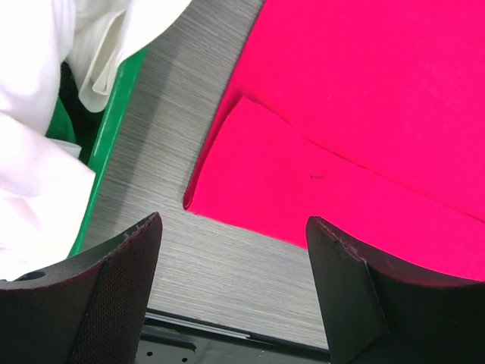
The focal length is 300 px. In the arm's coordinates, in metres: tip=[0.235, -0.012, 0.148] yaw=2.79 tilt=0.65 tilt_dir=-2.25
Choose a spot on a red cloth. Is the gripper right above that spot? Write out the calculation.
Red cloth: at (349, 123)
Going straight down, the gripper lands at: (202, 165)
Offset right in the image ≈ 0.148 m
Offset up in the image ≈ 0.037 m
Image right, in the arm's axes = (cos(yaw), sin(yaw)) = (cos(2.79), sin(2.79)) = (-0.939, 0.344)
Image up, in the arm's axes = (-sin(yaw), cos(yaw)) = (-0.344, -0.939)
Move = offset right × image right + offset up × image up = 0.148 × (-0.939, 0.344) + 0.037 × (-0.344, -0.939) = (-0.152, 0.016) m
Target = tip + move = (0.235, -0.012) + (-0.152, 0.016) = (0.083, 0.004) m
Distance to move = √((-0.152)² + 0.016²) = 0.153 m
Lined up (within 0.02 m)? 0.153 ≥ 0.02, so no
